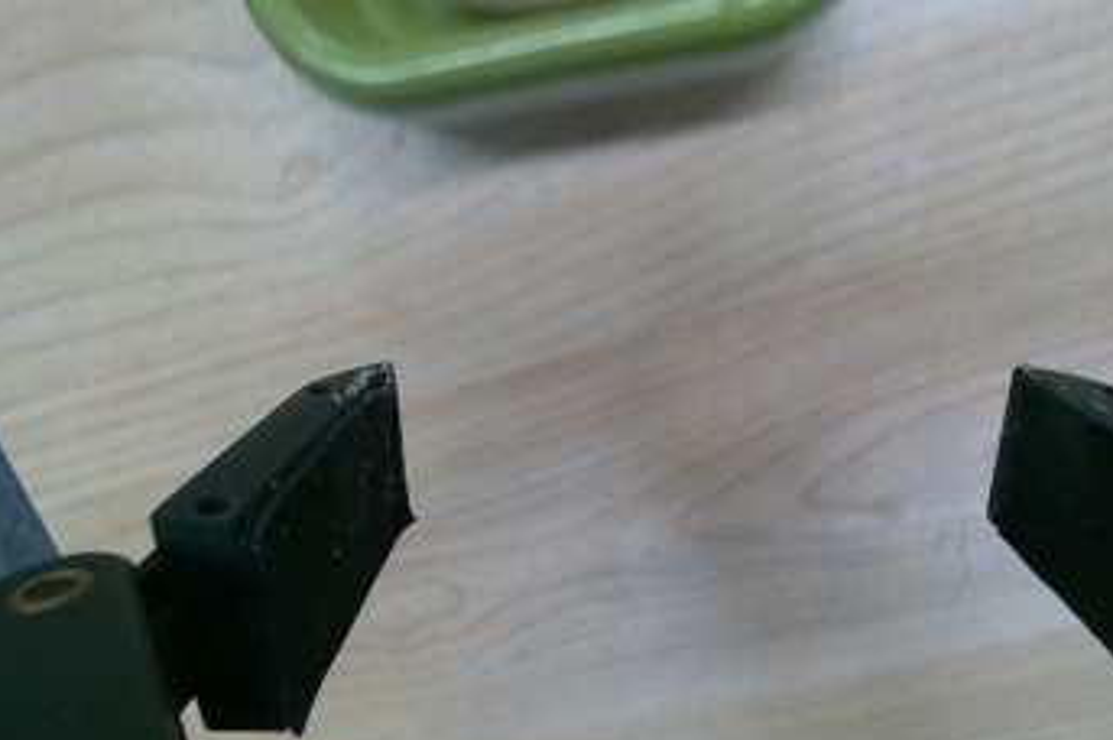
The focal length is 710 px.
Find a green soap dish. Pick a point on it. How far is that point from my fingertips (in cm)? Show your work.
Where the fingertips would meet: pixel (689, 402), depth ~ 11.2 cm
Green soap dish: pixel (413, 56), depth ~ 10.3 cm
Forward = object depth - fingertip depth = 10.3 - 11.2 = -0.9 cm
Right of the fingertips ~ -4.1 cm
Down from the fingertips ~ -5.1 cm
Distance = sqrt(forward**2 + right**2 + down**2) = sqrt((-0.9)**2 + (-4.1)**2 + (-5.1)**2) = 6.6 cm
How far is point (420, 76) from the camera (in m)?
0.103
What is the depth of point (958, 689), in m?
0.162
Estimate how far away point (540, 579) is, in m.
0.162
